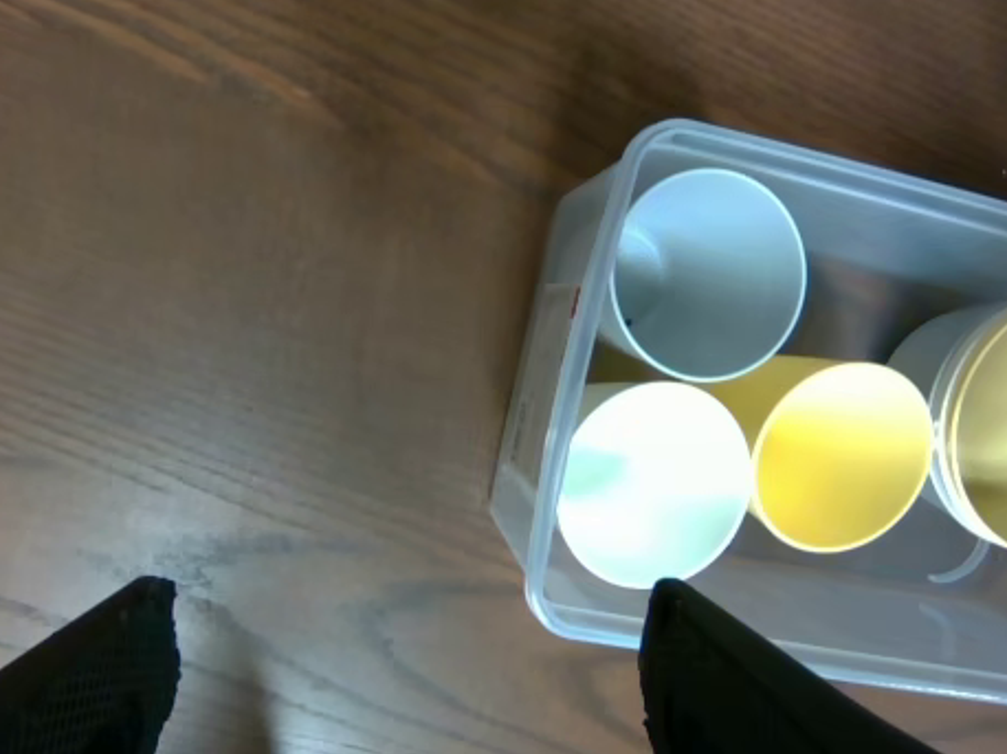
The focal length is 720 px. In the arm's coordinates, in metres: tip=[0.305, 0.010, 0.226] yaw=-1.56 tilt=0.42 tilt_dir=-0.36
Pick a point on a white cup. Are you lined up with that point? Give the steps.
White cup: at (660, 473)
Spot straight below the gripper: (318, 400)
Error right in the image ≈ 0.123 m
Error up in the image ≈ -0.018 m
Image right, in the arm's axes = (cos(yaw), sin(yaw)) = (cos(-1.56), sin(-1.56)) = (0.011, -1.000)
Image up, in the arm's axes = (-sin(yaw), cos(yaw)) = (1.000, 0.011)
Move = error right · image right + error up · image up = 0.123 · (0.011, -1.000) + (-0.018) · (1.000, 0.011) = (-0.017, -0.123) m
Goal = tip + move = (0.305, 0.010) + (-0.017, -0.123) = (0.288, -0.113) m
Distance to move = √((-0.017)² + (-0.123)²) = 0.124 m
Lined up (within 0.02 m)? 0.124 ≥ 0.02, so no
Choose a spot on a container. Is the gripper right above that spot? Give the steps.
Container: at (924, 249)
Spot straight below the gripper: (318, 400)
Error right in the image ≈ 0.262 m
Error up in the image ≈ 0.071 m
Image right, in the arm's axes = (cos(yaw), sin(yaw)) = (cos(-1.56), sin(-1.56)) = (0.011, -1.000)
Image up, in the arm's axes = (-sin(yaw), cos(yaw)) = (1.000, 0.011)
Move = error right · image right + error up · image up = 0.262 · (0.011, -1.000) + 0.071 · (1.000, 0.011) = (0.074, -0.261) m
Goal = tip + move = (0.305, 0.010) + (0.074, -0.261) = (0.379, -0.251) m
Distance to move = √(0.074² + (-0.261)²) = 0.271 m
Lined up (within 0.02 m)? 0.271 ≥ 0.02, so no
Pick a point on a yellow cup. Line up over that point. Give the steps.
Yellow cup: at (836, 416)
Spot straight below the gripper: (318, 400)
Error right in the image ≈ 0.200 m
Error up in the image ≈ 0.002 m
Image right, in the arm's axes = (cos(yaw), sin(yaw)) = (cos(-1.56), sin(-1.56)) = (0.011, -1.000)
Image up, in the arm's axes = (-sin(yaw), cos(yaw)) = (1.000, 0.011)
Move = error right · image right + error up · image up = 0.200 · (0.011, -1.000) + 0.002 · (1.000, 0.011) = (0.004, -0.200) m
Goal = tip + move = (0.305, 0.010) + (0.004, -0.200) = (0.309, -0.190) m
Distance to move = √(0.004² + (-0.200)²) = 0.200 m
Lined up before moving (within 0.02 m)? 0.200 ≥ 0.02, so no
